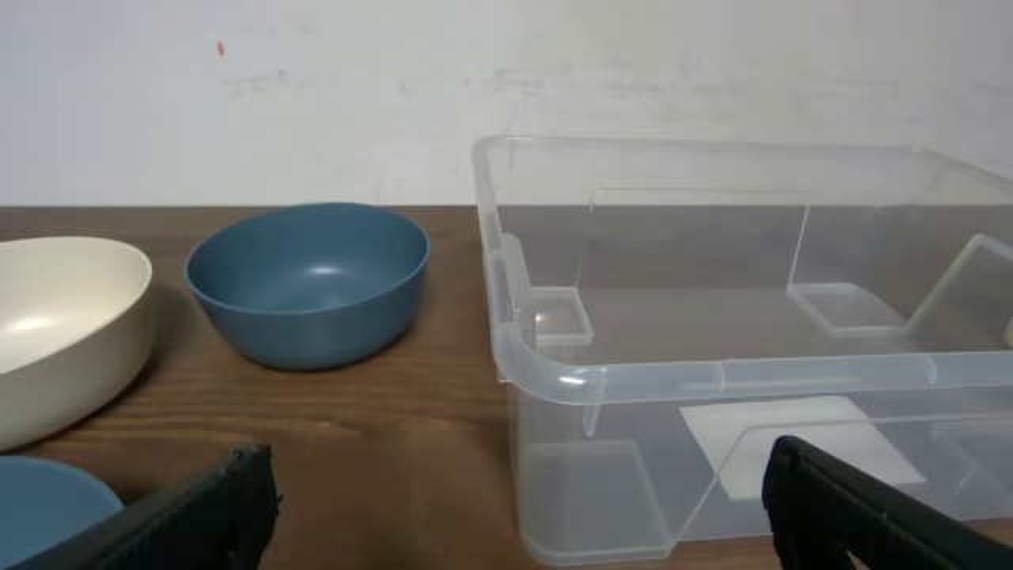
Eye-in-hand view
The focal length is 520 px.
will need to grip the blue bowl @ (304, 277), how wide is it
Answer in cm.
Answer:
Around 13.3 cm, I'd say.
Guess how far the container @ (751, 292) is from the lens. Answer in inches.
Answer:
It's about 18.3 in away.
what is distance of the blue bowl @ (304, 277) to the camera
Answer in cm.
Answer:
The blue bowl @ (304, 277) sits about 43.0 cm away.
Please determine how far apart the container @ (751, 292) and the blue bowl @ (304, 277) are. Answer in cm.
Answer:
Close to 39.2 cm.
